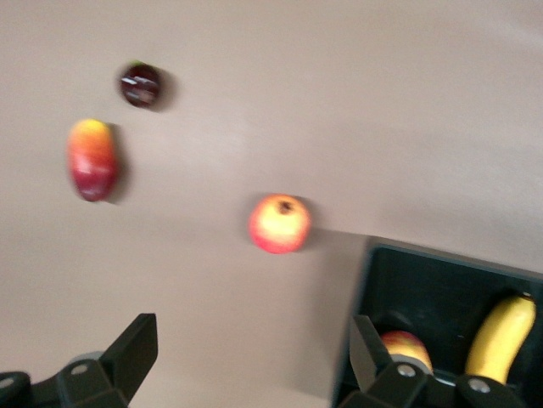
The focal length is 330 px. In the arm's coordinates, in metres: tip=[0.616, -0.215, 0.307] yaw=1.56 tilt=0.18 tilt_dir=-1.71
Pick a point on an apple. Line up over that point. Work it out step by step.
Apple: at (280, 221)
Going straight down, the gripper lands at: (306, 236)
Gap right in the picture ≈ -0.025 m
Gap up in the picture ≈ 0.030 m
Picture right, in the arm's axes = (cos(yaw), sin(yaw)) = (cos(1.56), sin(1.56)) = (0.011, 1.000)
Picture up, in the arm's axes = (-sin(yaw), cos(yaw)) = (-1.000, 0.011)
Move = gap right × picture right + gap up × picture up = -0.025 × (0.011, 1.000) + 0.030 × (-1.000, 0.011) = (-0.030, -0.025) m
Target = tip + move = (0.616, -0.215) + (-0.030, -0.025) = (0.586, -0.240) m
Length of the move = √((-0.030)² + (-0.025)²) = 0.039 m
Lined up before moving (within 0.02 m)? 0.039 ≥ 0.02, so no
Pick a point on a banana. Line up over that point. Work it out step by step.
Banana: at (506, 327)
Going straight down, the gripper lands at: (306, 236)
Gap right in the picture ≈ 0.245 m
Gap up in the picture ≈ -0.103 m
Picture right, in the arm's axes = (cos(yaw), sin(yaw)) = (cos(1.56), sin(1.56)) = (0.011, 1.000)
Picture up, in the arm's axes = (-sin(yaw), cos(yaw)) = (-1.000, 0.011)
Move = gap right × picture right + gap up × picture up = 0.245 × (0.011, 1.000) + (-0.103) × (-1.000, 0.011) = (0.106, 0.244) m
Target = tip + move = (0.616, -0.215) + (0.106, 0.244) = (0.722, 0.029) m
Length of the move = √(0.106² + 0.244²) = 0.266 m
Lined up before moving (within 0.02 m)? 0.266 ≥ 0.02, so no
